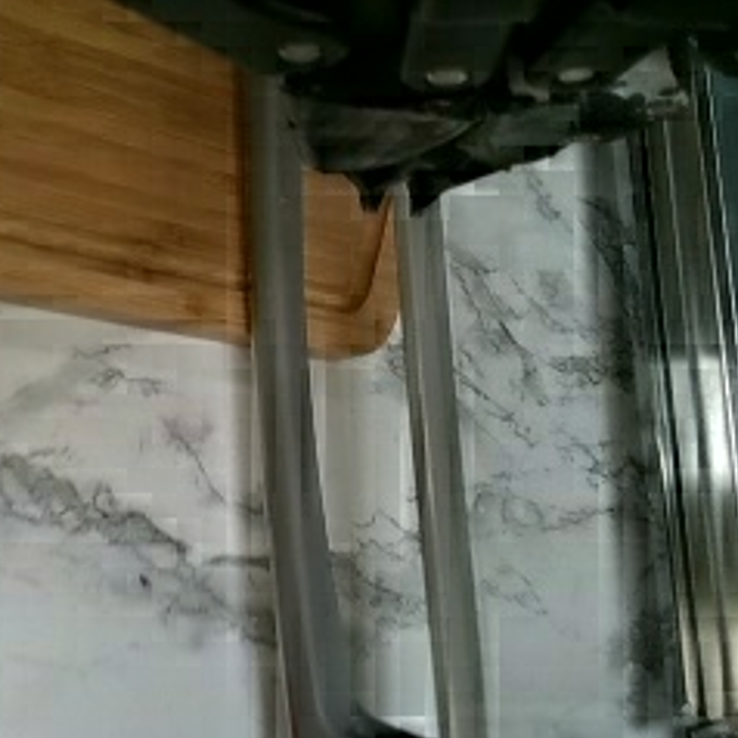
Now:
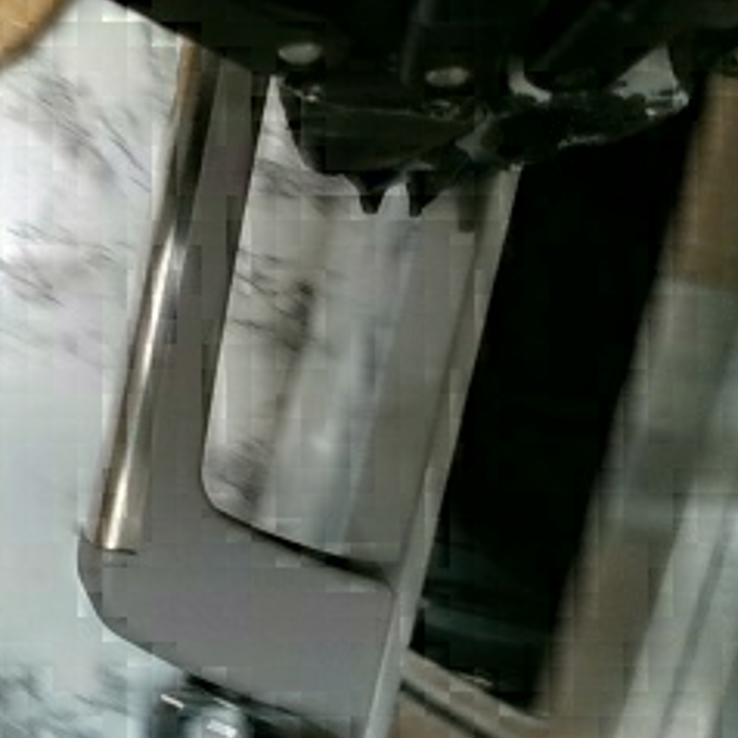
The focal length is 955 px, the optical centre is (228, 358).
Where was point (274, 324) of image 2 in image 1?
[621, 500]
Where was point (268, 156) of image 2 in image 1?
[577, 353]
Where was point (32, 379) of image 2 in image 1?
hidden
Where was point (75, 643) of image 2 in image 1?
out of view
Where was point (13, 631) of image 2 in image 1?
out of view
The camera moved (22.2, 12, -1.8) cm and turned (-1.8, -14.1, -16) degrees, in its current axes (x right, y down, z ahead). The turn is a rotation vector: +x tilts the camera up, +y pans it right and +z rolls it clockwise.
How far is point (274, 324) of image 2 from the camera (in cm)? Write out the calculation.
In image 1: (621, 500)
Lens distortion: small
With the camera's turn undone = (621, 500) rotated by (1.8, 14.1, 16) degrees = (865, 640)
Shift in x = 865 - 274 = 591 px
Pixels from centre = 865 - 228 = 637 px
Depth = (focal length * move right - pixels from centre * move ahead) / shift = (955 * 22.2 - 637 * (-1.8)) / 591 = (21201 - (-1146.6)) / 591 = 22347.6 / 591 = 37.8 cm
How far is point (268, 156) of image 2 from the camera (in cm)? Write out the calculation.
In image 1: (577, 353)
Lens distortion: small
With the camera's turn undone = (577, 353) rotated by (1.8, 14.1, 16) degrees = (862, 465)
Shift in x = 862 - 268 = 594 px
Pixels from centre = 862 - 228 = 634 px
Depth = (focal length * move right - pixels from centre * move ahead) / shift = (955 * 22.2 - 634 * (-1.8)) / 594 = (21201 - (-1141.2)) / 594 = 22342.2 / 594 = 37.6 cm
